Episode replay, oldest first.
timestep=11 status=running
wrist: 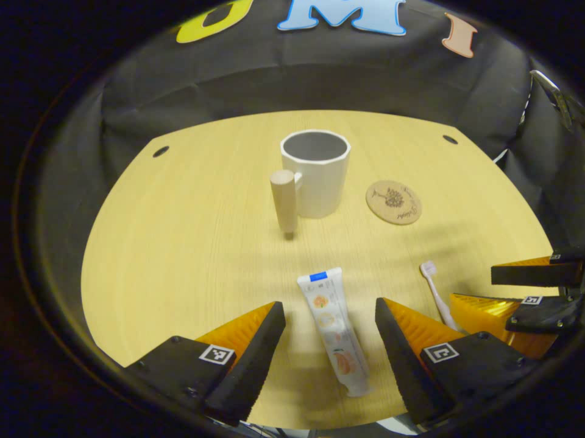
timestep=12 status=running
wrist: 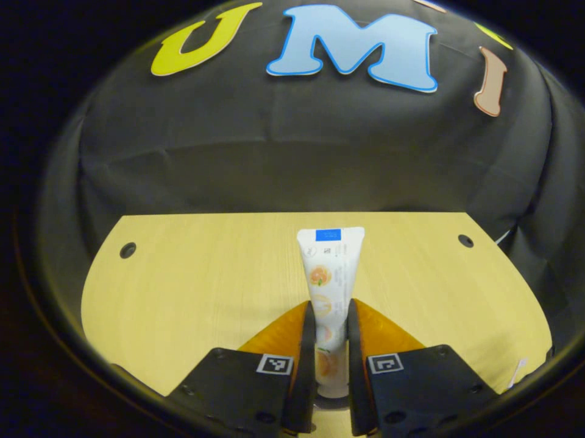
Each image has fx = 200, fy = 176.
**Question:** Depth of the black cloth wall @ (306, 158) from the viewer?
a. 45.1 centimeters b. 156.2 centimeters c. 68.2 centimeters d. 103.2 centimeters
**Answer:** a. 45.1 centimeters

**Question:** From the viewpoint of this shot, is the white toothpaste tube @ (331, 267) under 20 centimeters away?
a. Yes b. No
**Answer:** a. Yes

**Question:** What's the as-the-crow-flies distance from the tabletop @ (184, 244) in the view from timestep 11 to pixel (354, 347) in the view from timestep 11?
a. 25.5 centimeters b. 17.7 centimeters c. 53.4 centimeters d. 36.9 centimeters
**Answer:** a. 25.5 centimeters

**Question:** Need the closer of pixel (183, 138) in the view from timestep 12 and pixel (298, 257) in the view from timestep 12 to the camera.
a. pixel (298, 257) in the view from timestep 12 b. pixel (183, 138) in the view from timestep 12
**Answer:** a. pixel (298, 257) in the view from timestep 12

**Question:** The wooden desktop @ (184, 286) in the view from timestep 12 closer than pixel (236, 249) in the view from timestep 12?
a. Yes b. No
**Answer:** a. Yes

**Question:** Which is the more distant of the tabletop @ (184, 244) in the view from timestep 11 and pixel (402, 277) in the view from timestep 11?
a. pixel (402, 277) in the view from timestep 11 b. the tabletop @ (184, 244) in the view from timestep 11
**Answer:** b. the tabletop @ (184, 244) in the view from timestep 11

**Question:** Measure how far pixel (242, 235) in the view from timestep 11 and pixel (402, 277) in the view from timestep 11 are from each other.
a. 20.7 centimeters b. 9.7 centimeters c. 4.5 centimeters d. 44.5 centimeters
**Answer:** a. 20.7 centimeters

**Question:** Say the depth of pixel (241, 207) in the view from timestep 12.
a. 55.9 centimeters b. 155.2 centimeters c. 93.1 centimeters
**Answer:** a. 55.9 centimeters

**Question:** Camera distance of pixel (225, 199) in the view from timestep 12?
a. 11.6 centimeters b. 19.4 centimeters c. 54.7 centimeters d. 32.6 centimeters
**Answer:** c. 54.7 centimeters

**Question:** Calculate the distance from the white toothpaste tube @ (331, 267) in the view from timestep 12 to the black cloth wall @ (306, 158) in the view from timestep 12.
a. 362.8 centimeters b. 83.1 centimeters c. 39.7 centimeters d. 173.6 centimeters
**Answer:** c. 39.7 centimeters

